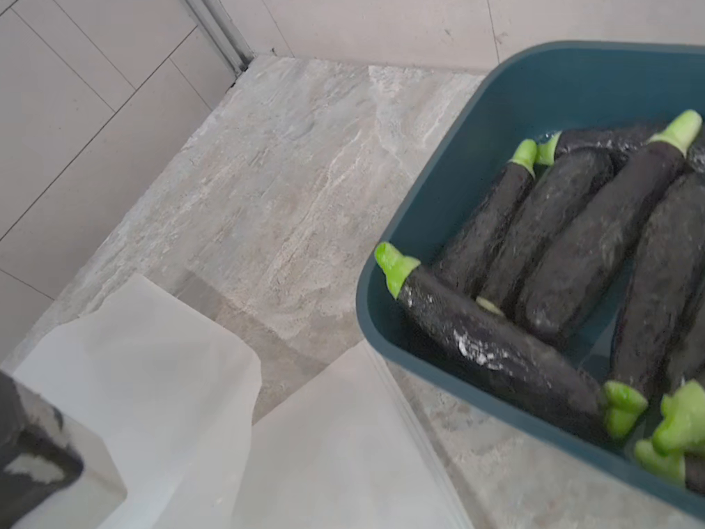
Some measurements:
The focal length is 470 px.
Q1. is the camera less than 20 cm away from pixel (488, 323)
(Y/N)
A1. N

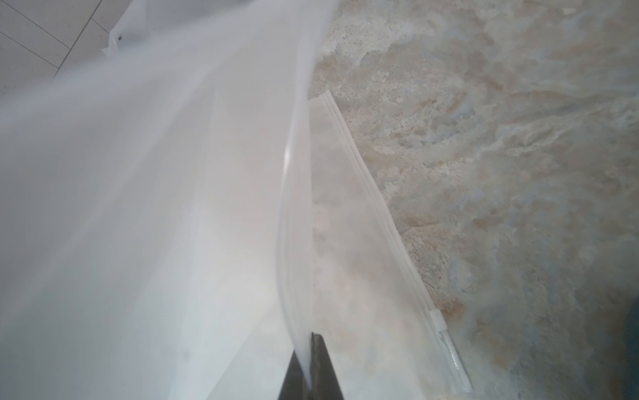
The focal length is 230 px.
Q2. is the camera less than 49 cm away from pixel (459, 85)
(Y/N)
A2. Y

